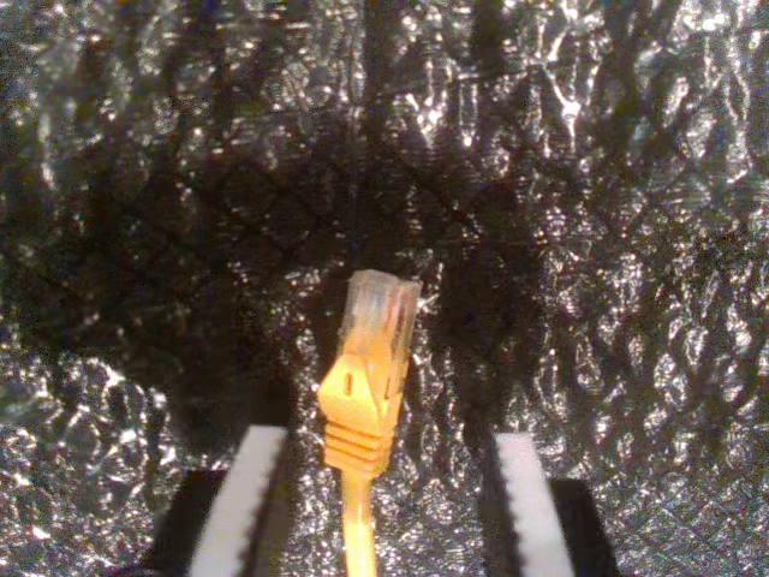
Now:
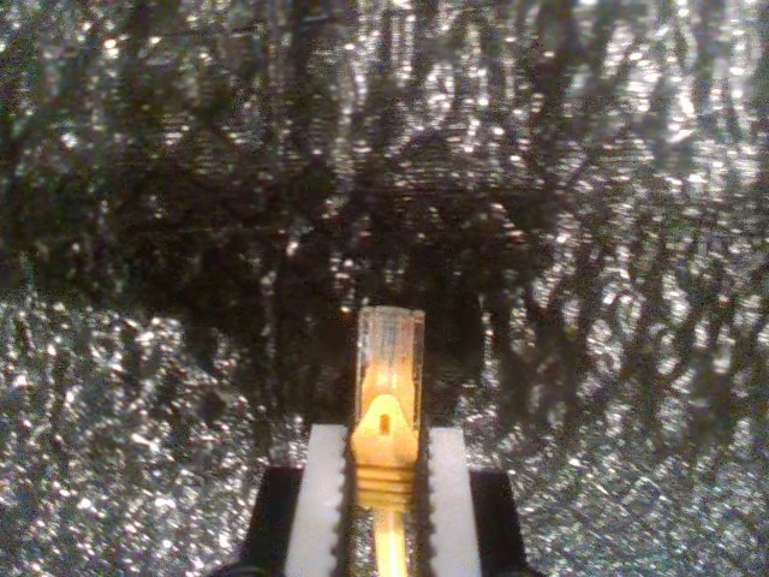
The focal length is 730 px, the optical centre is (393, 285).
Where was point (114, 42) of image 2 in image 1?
[202, 127]
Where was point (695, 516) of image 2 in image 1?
[758, 534]
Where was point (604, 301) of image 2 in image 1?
[669, 336]
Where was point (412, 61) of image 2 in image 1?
[477, 123]
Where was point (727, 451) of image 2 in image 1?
out of view
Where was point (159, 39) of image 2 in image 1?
[241, 120]
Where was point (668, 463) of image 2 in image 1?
[734, 486]
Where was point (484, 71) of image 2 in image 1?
[546, 128]
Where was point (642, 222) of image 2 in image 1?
[703, 259]
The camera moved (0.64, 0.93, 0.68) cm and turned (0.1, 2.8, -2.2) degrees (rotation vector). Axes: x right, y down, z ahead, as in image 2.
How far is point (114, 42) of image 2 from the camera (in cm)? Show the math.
Match in image 1: (202, 127)
Lens distortion: small
With the camera's turn undone = (202, 127) rotated by (-0.1, -2.8, 2.2) degrees = (170, 118)
Disparity in y = 118 - 42 = 76 px
Pixels from centre = 118 - 285 = -167 px
Depth = (focal length * move down - pixels from centre * move ahead) / disparity = (730 * 0.93 - (-167) * 0.68) / 76 = (678.9 - (-113.56)) / 76 = 792.46 / 76 = 10.4 cm
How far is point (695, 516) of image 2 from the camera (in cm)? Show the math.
Match in image 1: (758, 534)
Lens distortion: small
With the camera's turn undone = (758, 534) rotated by (-0.1, -2.8, 2.2) degrees = (705, 543)
Disparity in y = 543 - 516 = 27 px
Pixels from centre = 543 - 285 = 258 px
Depth = (focal length * move down - pixels from centre * move ahead) / disparity = (730 * 0.93 - 258 * 0.68) / 27 = (678.9 - 175.44) / 27 = 503.46 / 27 = 18.6 cm
